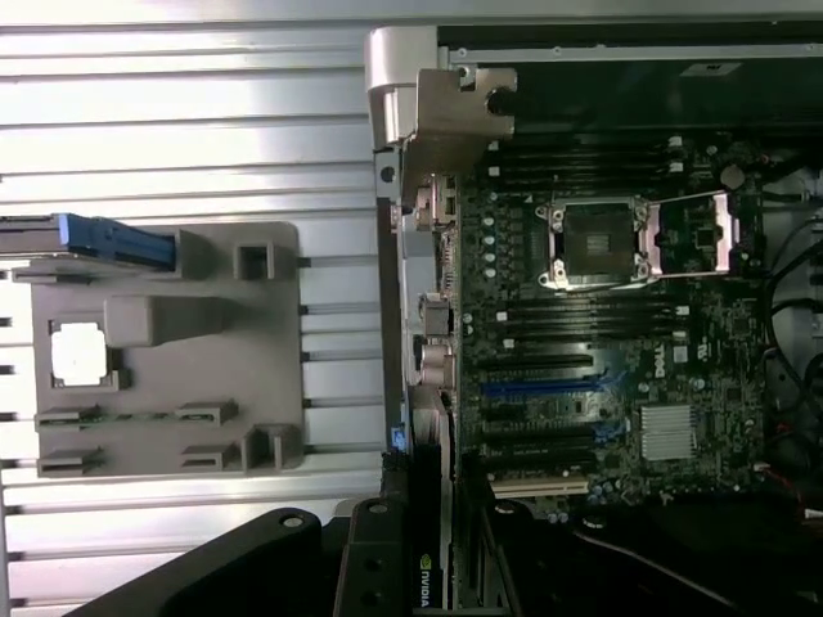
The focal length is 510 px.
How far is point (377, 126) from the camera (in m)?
0.32
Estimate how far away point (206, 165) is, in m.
0.42
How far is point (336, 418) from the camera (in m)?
0.43
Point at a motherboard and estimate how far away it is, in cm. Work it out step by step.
Position in the image: (601, 260)
Edges: (600, 139), (605, 503)
Span in the image = sqrt((605 - 600)^2 + (503 - 139)^2) = 364 px
True span ≈ 30.1 cm
Depth = focal length * true span / span in the image = 510 * 30.1 / 364 = 42.2 cm
